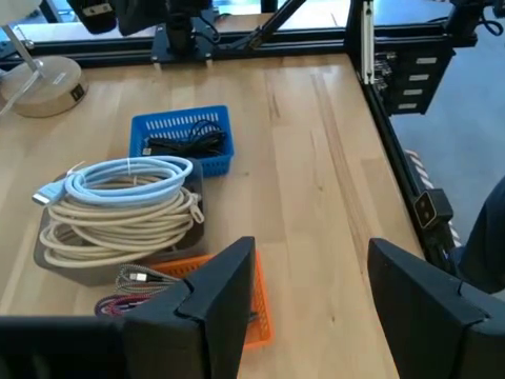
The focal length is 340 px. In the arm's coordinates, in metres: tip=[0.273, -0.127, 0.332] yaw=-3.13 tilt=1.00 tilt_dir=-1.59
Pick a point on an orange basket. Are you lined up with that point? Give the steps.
Orange basket: pixel (176, 268)
Going straight down, the gripper lands: below the picture
Gap right in the picture ≈ -0.123 m
Gap up in the picture ≈ 0.123 m
Picture right, in the arm's axes = (cos(yaw), sin(yaw)) = (cos(-3.13), sin(-3.13)) = (-1.000, -0.012)
Picture up, in the arm's axes = (-sin(yaw), cos(yaw)) = (0.012, -1.000)
Move = gap right × picture right + gap up × picture up = -0.123 × (-1.000, -0.012) + 0.123 × (0.012, -1.000) = (0.124, -0.122) m
Goal = tip + move = (0.273, -0.127) + (0.124, -0.122) = (0.397, -0.249) m
Length of the move = √(0.124² + (-0.122)²) = 0.174 m
Lined up (within 0.02 m)? 0.174 ≥ 0.02, so no
